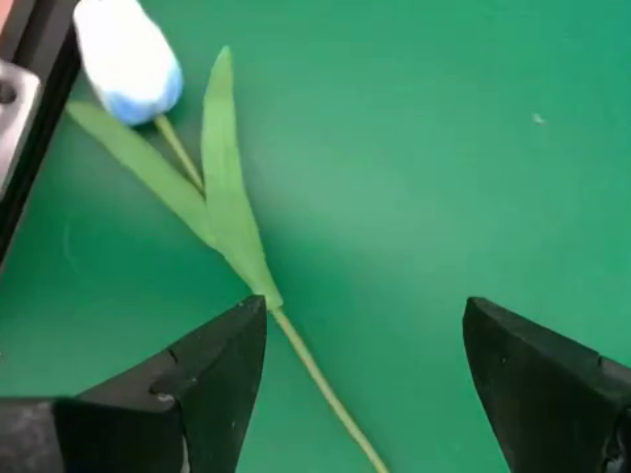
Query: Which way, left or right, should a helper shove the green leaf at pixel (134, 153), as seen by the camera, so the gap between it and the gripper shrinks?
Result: right
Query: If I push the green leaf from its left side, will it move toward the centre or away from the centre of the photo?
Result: toward the centre
